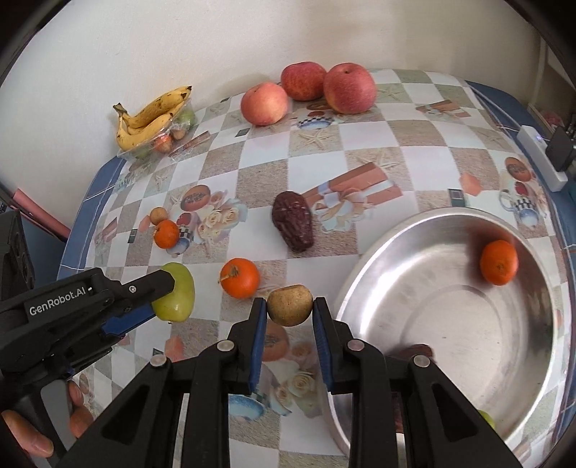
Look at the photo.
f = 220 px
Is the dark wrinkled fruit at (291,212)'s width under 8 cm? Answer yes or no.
yes
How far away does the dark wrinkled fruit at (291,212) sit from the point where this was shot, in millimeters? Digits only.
195
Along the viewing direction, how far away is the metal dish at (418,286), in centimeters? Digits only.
16.6
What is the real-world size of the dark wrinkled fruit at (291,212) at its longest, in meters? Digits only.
0.057
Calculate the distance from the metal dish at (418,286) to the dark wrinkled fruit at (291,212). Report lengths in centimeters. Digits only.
13.2
